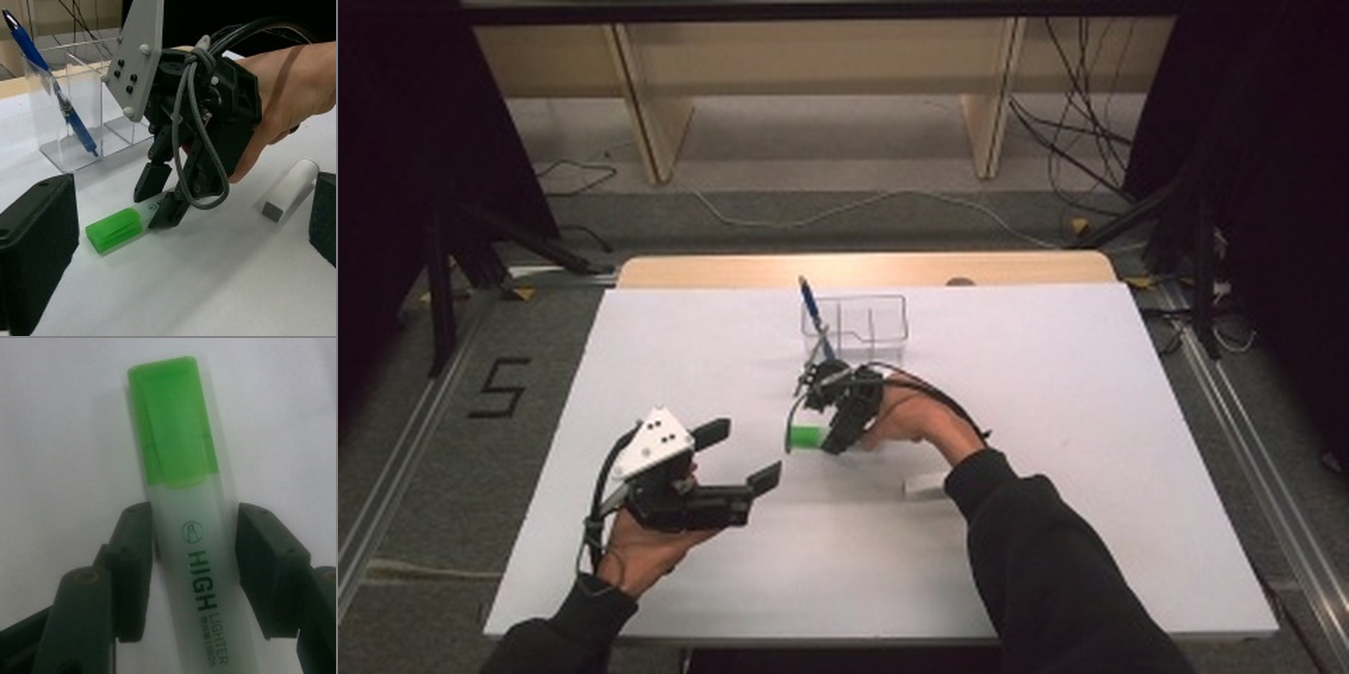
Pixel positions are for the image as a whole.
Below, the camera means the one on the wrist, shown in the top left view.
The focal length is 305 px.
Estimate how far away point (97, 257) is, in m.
0.231
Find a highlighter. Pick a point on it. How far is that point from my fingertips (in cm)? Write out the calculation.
Where the fingertips would meet: pixel (196, 188), depth ≈ 11.4 cm
Highlighter: pixel (115, 229), depth ≈ 23.8 cm
Forward = object depth − fingertip depth = 23.8 − 11.4 = 12.4 cm
Right of the fingertips ≈ -5.3 cm
Down from the fingertips ≈ 4.0 cm
Distance = √(forward² + right² + down²) = √(12.4² + (-5.3)² + 4.0²) = 14.1 cm
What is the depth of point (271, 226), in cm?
27.7
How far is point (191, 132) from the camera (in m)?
0.228
